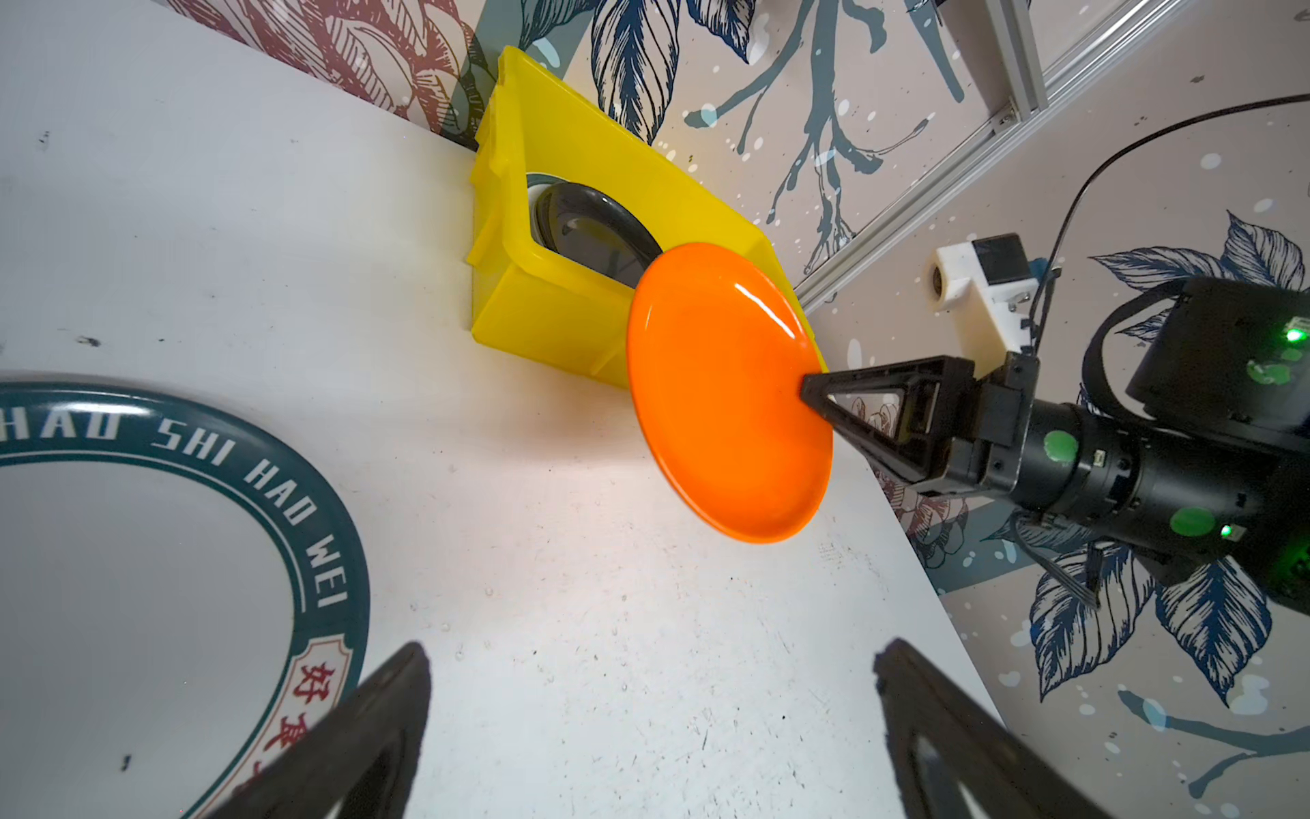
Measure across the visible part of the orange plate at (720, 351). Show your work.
True size ~ 14.5 cm
Edge pixels: (701, 244), (755, 542)
Size in pixels = sqrt((755 - 701)**2 + (542 - 244)**2) = 303 px
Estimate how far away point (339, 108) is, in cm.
35.9
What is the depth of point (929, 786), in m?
0.081
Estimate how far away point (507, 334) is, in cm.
32.5
